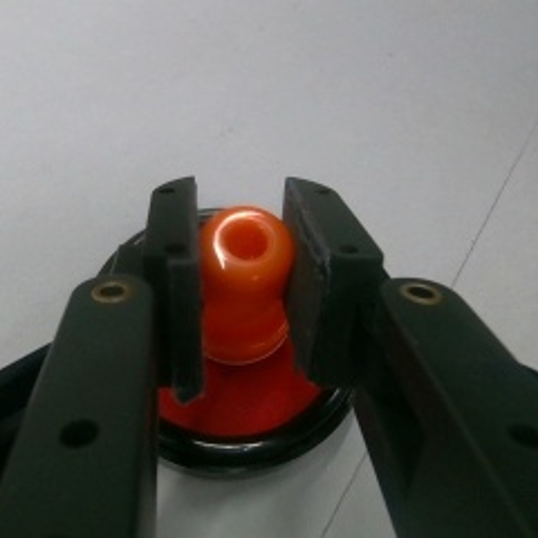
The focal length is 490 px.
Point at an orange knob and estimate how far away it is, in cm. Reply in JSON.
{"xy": [247, 252], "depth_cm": 9.9}
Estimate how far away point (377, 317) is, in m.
0.074
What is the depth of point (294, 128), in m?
0.170
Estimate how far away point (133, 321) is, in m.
0.067
